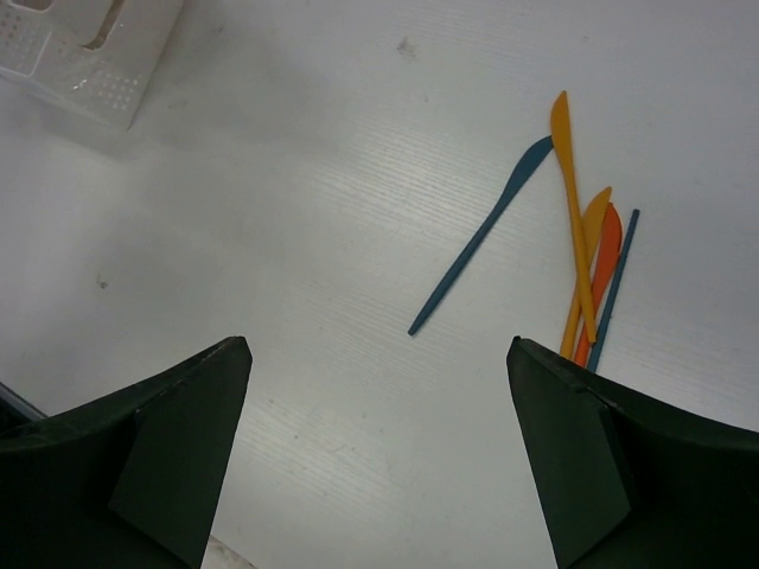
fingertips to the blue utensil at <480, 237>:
222mm
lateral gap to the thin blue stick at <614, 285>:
right: 163mm
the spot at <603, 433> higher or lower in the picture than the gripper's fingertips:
lower
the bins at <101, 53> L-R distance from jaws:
left: 227mm
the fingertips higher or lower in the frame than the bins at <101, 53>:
lower
